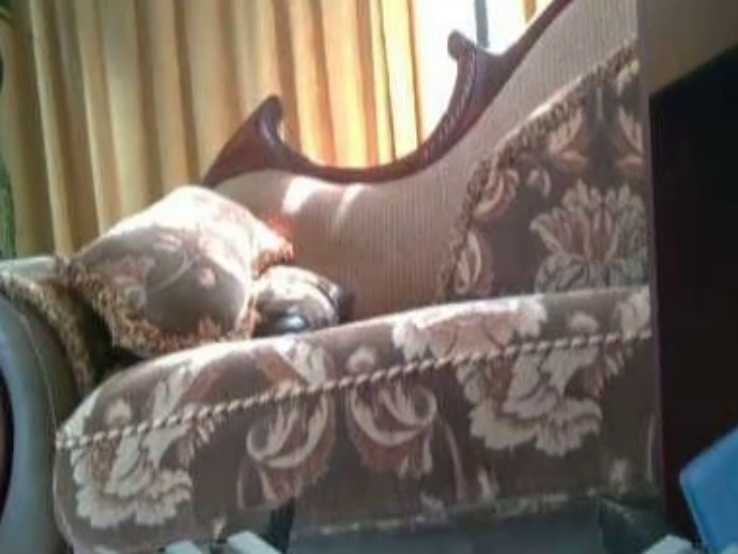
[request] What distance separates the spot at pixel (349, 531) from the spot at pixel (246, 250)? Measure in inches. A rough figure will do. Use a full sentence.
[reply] In the real scene, the spot at pixel (349, 531) and the spot at pixel (246, 250) are separated by 29 inches, point to point.
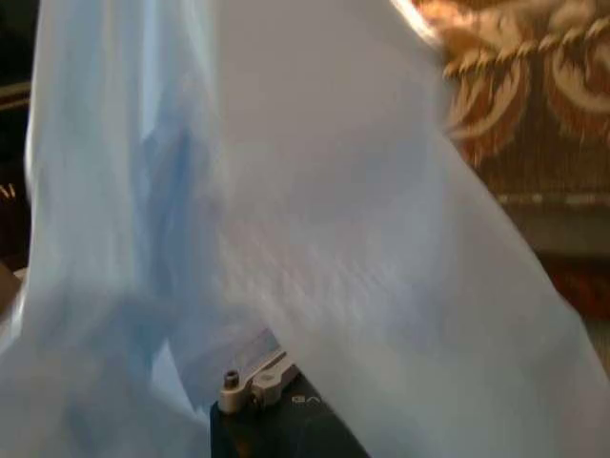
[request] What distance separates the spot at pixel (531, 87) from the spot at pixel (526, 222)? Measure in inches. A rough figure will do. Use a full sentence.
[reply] In the real scene, the spot at pixel (531, 87) and the spot at pixel (526, 222) are separated by 8 inches, point to point.
